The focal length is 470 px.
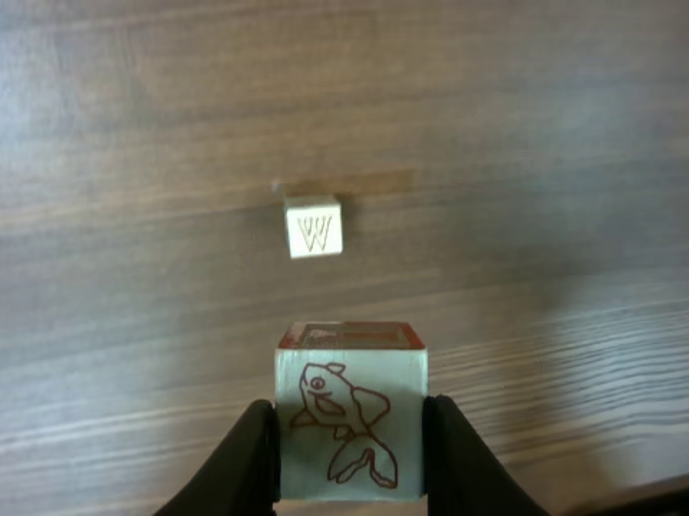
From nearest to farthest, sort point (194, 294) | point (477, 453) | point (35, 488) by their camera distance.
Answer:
1. point (477, 453)
2. point (194, 294)
3. point (35, 488)

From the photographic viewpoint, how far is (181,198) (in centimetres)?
27.6

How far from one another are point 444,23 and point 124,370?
294 millimetres

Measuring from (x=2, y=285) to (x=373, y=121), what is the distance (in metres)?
0.241

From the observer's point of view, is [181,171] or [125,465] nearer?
[181,171]

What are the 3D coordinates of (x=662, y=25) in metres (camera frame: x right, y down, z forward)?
(0.202, -0.148, 0.289)

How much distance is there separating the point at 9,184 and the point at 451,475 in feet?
0.937

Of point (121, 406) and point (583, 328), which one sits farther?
point (583, 328)

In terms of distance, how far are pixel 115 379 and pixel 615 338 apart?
377 mm

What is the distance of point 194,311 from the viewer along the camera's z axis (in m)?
0.302

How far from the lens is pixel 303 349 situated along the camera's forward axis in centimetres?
9.2

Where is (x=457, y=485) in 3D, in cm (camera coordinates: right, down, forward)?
(1.6, 3.2, 6.5)

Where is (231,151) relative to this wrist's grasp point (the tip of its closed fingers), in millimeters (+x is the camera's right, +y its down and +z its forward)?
(-66, -96, 177)

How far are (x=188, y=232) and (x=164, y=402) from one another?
0.124 meters

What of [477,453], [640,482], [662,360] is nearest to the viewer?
[477,453]

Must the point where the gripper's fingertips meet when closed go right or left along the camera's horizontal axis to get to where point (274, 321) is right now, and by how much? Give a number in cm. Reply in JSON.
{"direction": "left", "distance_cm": 4.7}

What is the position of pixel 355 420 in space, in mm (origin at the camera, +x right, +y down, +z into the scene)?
(2, 33, 93)

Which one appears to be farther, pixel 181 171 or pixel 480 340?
pixel 480 340

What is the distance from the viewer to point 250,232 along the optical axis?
0.290 m

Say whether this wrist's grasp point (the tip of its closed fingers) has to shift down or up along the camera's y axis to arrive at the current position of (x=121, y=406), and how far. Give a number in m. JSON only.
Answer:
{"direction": "down", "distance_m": 0.067}

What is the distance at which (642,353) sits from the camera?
0.383 m

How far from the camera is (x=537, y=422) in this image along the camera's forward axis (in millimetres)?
389

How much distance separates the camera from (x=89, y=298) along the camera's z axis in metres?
0.287

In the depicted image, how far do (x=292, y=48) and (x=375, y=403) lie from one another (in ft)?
0.733

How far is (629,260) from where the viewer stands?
1.140ft

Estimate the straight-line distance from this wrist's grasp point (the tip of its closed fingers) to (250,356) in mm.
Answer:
236

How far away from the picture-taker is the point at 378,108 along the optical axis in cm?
27.7
